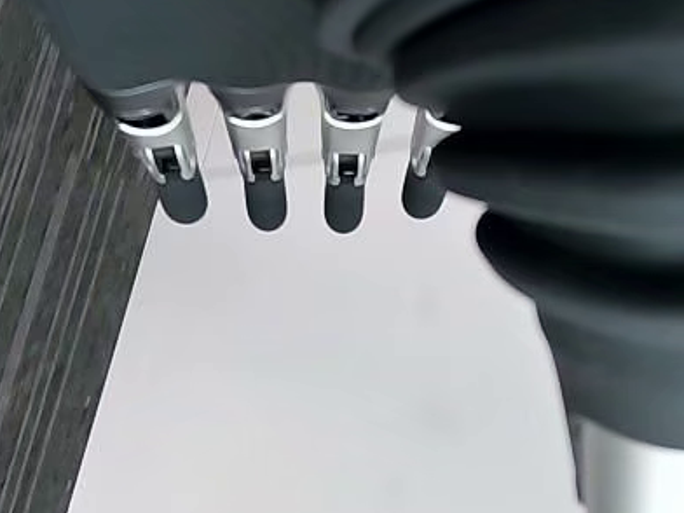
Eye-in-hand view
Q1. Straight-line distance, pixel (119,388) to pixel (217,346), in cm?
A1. Roughly 21.6 centimetres.

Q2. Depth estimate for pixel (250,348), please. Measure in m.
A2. Estimated at 0.455 metres.

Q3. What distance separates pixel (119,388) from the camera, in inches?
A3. Roughly 25.0 inches from the viewpoint.

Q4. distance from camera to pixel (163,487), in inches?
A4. 20.5 inches or so.

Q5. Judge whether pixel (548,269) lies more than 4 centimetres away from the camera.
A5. Yes.

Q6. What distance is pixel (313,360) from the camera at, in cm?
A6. The depth is 39.3 centimetres.

